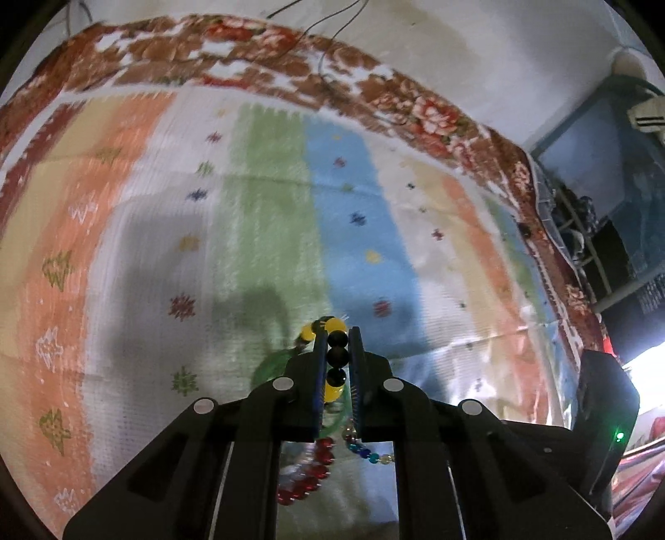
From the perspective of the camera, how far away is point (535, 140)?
35.60 inches

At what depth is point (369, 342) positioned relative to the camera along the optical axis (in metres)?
0.239

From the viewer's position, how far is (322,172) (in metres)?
0.329

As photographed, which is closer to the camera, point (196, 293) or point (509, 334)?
point (196, 293)

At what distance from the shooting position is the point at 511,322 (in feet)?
1.276

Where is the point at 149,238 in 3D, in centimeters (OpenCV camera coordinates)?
(-16.7, -3.2, 18.2)

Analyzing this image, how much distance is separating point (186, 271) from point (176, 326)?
0.159 ft

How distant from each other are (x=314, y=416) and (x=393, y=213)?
329 millimetres

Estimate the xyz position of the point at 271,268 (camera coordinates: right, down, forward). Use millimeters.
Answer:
(-60, -5, 229)

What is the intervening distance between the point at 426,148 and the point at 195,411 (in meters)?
0.692

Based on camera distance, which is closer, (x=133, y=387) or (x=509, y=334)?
(x=133, y=387)

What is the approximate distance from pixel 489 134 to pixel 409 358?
0.993 meters

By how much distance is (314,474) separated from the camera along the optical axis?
15.7 cm

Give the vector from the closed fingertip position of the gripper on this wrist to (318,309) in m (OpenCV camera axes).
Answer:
(-0.016, -0.003, 0.101)

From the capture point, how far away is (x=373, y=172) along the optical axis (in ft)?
1.273

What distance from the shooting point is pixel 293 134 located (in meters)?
0.342

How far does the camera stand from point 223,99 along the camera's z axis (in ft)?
1.028

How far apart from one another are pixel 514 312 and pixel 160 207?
1.891ft

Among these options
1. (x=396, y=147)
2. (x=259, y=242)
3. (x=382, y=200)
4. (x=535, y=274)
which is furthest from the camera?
(x=535, y=274)

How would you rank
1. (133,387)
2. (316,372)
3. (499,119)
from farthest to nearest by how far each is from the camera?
(499,119) → (133,387) → (316,372)

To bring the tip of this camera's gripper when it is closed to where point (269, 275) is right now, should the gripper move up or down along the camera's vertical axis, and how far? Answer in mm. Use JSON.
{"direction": "up", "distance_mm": 34}

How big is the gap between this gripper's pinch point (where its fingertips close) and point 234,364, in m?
0.096

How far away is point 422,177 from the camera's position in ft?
1.528

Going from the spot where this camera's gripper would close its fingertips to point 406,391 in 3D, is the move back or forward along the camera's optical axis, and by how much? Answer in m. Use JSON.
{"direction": "back", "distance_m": 0.057}

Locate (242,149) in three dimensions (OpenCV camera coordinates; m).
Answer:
(-0.120, -0.160, 0.283)

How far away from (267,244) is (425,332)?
0.198m

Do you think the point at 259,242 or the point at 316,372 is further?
the point at 259,242
